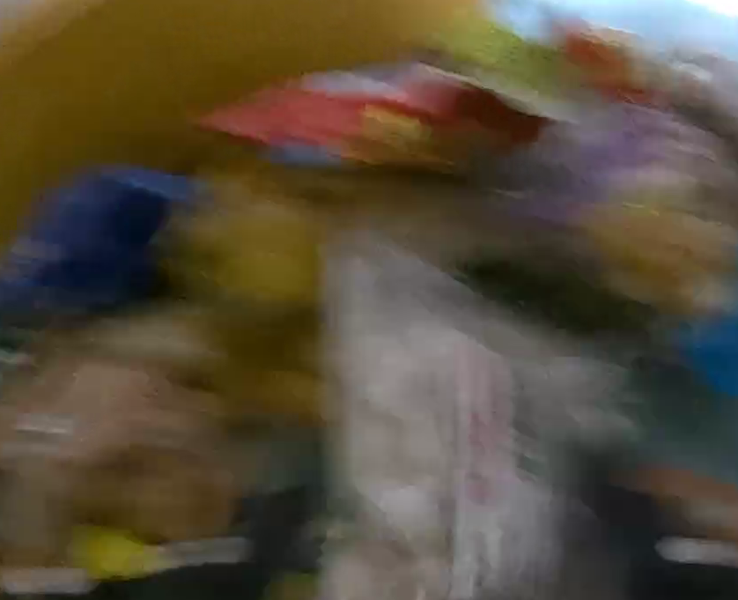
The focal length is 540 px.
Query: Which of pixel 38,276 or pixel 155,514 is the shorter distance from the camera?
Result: pixel 155,514
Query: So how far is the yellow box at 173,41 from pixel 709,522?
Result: 256 millimeters
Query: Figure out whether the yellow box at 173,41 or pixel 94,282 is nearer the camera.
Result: pixel 94,282
